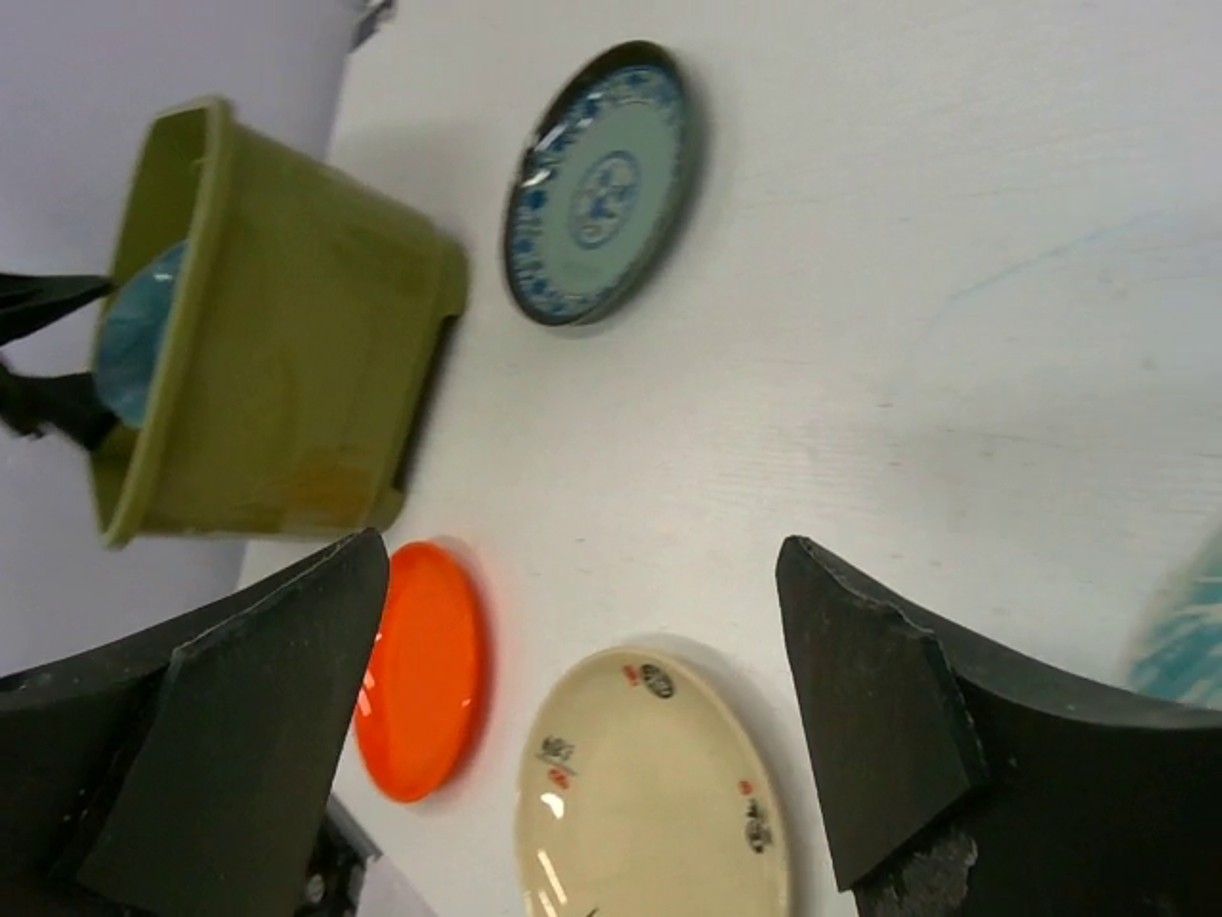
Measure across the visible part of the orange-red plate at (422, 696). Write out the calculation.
Real size: about 14.3 cm
Opposite edges: (398, 799), (454, 559)
Apparent size = sqrt((454 - 398)^2 + (799 - 559)^2) = 246 px
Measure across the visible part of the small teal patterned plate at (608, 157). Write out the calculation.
Real size: about 14.7 cm
Opposite edges: (543, 321), (657, 46)
Apparent size = sqrt((657 - 543)^2 + (321 - 46)^2) = 298 px
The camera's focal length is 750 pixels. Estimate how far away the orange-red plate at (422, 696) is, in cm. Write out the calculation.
Distance = focal length * real size / apparent size = 750 * 14.3 / 246 = 43.6 cm
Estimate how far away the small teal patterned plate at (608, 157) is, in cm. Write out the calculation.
Distance = focal length * real size / apparent size = 750 * 14.7 / 298 = 37.0 cm
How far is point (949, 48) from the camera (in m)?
0.262
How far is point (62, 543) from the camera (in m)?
0.721
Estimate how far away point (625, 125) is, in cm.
39.3
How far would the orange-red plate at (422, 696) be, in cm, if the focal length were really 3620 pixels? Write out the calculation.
Distance = focal length * real size / apparent size = 3620 * 14.3 / 246 = 210.4 cm
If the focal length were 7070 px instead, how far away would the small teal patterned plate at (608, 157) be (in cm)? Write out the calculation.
Distance = focal length * real size / apparent size = 7070 * 14.7 / 298 = 348.8 cm
